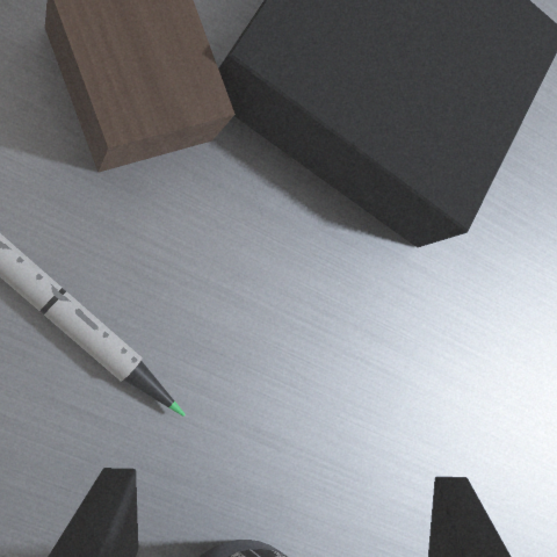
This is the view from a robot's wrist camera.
how far in front of the tool tip is the box @ [395, 98], along the approach
(A) 6.2 cm
(B) 12.8 cm
(B) 12.8 cm
What lateral and vertical jog brings the TCP onto the line toward the box @ [395, 98]?
(A) 3.7 cm right, then 8.1 cm down
(B) 3.7 cm left, then 8.1 cm down
(C) 3.7 cm right, then 8.1 cm up
(D) 3.7 cm left, then 8.1 cm up
(C) 3.7 cm right, then 8.1 cm up
The gripper tips — how far from the block @ [138, 77]?
(A) 31.1 cm
(B) 67.4 cm
(C) 14.3 cm
(C) 14.3 cm
The pen @ [42, 291], left or right of the fingertips, and how much?
(A) 7.7 cm left
(B) 7.7 cm right
(A) 7.7 cm left
How far ahead of the fingertips, along the gripper's axis, is the pen @ [42, 291]?
(A) 5.2 cm
(B) 8.7 cm
(B) 8.7 cm
Distance the end effector must still advance to come level with the surface at [312, 554]?
(A) 2.1 cm
(B) 9.4 cm
(C) 4.5 cm
(D) 1.0 cm
(B) 9.4 cm
